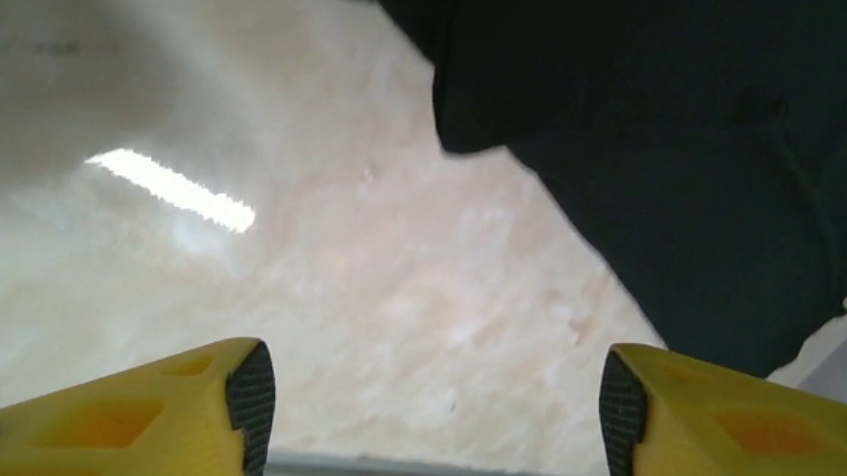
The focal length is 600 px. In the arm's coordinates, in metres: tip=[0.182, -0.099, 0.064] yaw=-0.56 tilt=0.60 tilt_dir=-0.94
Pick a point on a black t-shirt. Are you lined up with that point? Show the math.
Black t-shirt: at (684, 14)
Going straight down, the gripper lands at: (301, 180)
Gap right in the picture ≈ 0.093 m
Gap up in the picture ≈ 0.023 m
Picture right, in the arm's axes = (cos(yaw), sin(yaw)) = (cos(-0.56), sin(-0.56)) = (0.847, -0.531)
Picture up, in the arm's axes = (-sin(yaw), cos(yaw)) = (0.531, 0.847)
Move = gap right × picture right + gap up × picture up = 0.093 × (0.847, -0.531) + 0.023 × (0.531, 0.847) = (0.091, -0.030) m
New position = tip + move = (0.182, -0.099) + (0.091, -0.030) = (0.273, -0.129) m
Distance to move = √(0.091² + (-0.030)²) = 0.096 m
Lined up (within 0.02 m)? 0.096 ≥ 0.02, so no
